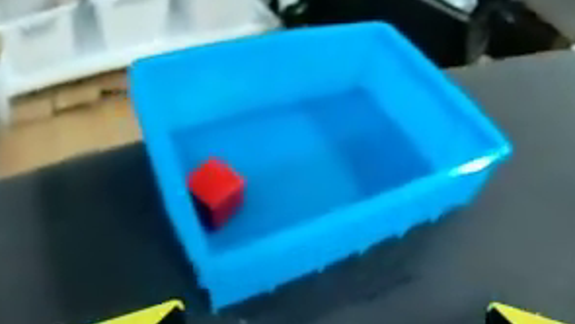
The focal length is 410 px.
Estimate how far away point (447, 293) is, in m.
0.27
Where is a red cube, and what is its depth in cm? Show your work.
Pixel: (215, 192)
Opposite edges: (201, 164), (232, 216)
Size in the image = √((232 − 201)² + (216 − 164)²) = 61 px
Actual size ≈ 3.9 cm
Depth = focal length × actual size / size in the image = 410 × 3.9 / 61 = 26.2 cm
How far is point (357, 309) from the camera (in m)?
0.25
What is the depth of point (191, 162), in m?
0.29
